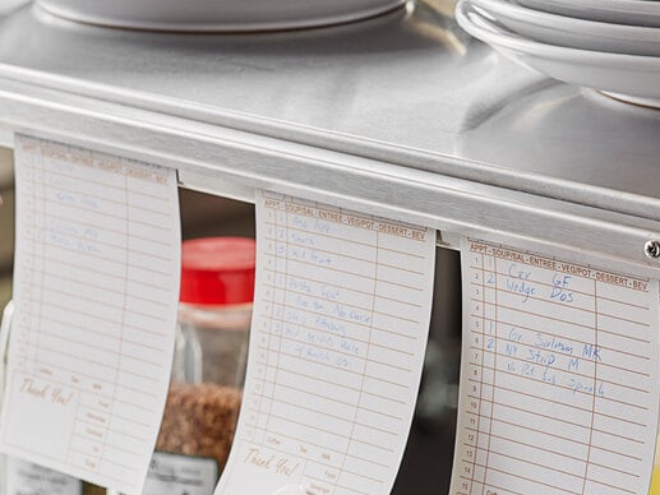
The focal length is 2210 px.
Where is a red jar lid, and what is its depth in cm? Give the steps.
Pixel: (217, 271)
Endpoints: (181, 278), (254, 263)
Span in pixels = √((254 - 181)² + (278 - 263)²) = 75 px
True span ≈ 4.7 cm
Depth = focal length × true span / span in pixels = 2210 × 4.7 / 75 = 138.5 cm
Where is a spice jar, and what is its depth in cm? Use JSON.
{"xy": [198, 398], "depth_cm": 139.4}
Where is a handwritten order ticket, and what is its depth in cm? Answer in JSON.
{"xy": [331, 369], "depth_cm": 113.3}
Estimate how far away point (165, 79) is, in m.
1.117
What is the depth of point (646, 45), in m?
0.981
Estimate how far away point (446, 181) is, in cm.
99.1
